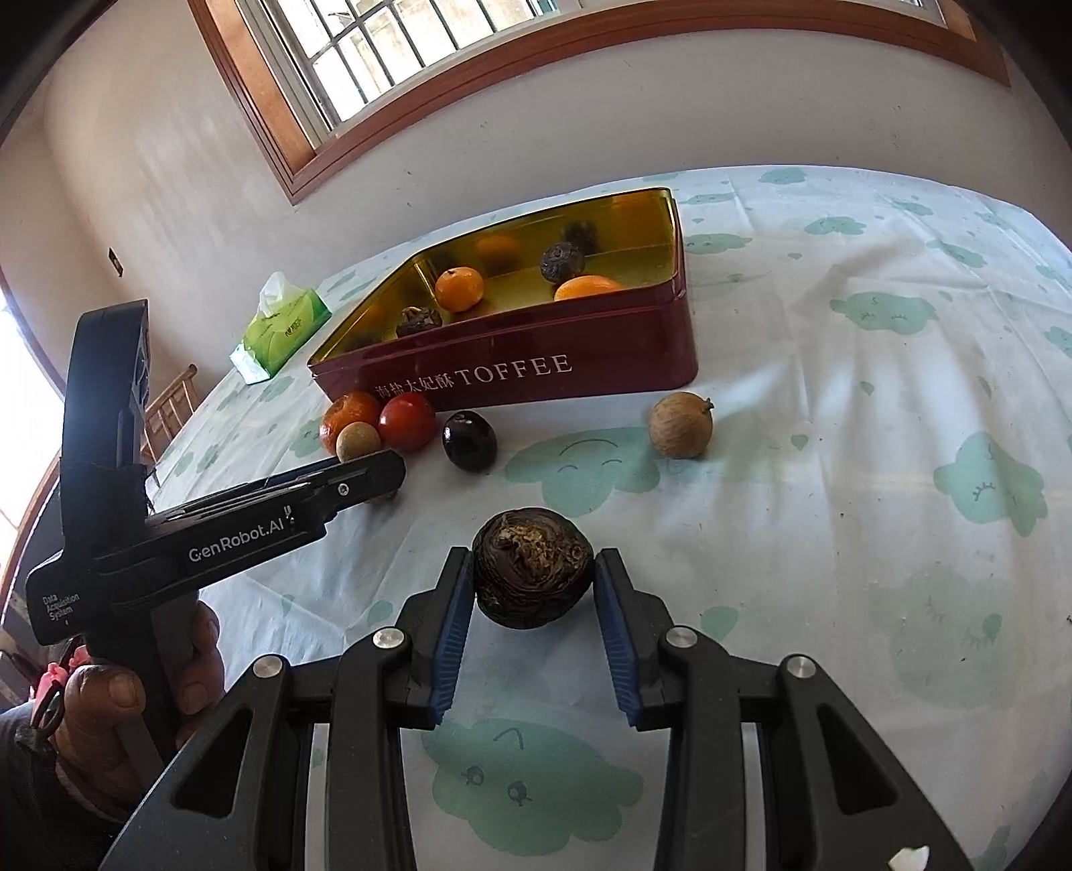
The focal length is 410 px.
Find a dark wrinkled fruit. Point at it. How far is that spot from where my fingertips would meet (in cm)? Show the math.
Where the fingertips would meet: at (537, 570), depth ≈ 12.9 cm
Dark wrinkled fruit: at (532, 566), depth ≈ 11.2 cm
Ahead = object depth - fingertip depth = 11.2 - 12.9 = -1.7 cm
Right of the fingertips ≈ -0.1 cm
Down from the fingertips ≈ -0.6 cm
Straight-line distance = √(ahead² + right² + down²) = √((-1.7)² + (-0.1)² + (-0.6)²) = 1.8 cm
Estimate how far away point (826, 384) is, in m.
0.148
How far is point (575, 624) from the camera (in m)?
0.126
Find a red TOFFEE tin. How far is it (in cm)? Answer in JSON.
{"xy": [536, 375], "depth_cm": 19.7}
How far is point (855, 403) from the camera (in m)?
0.135
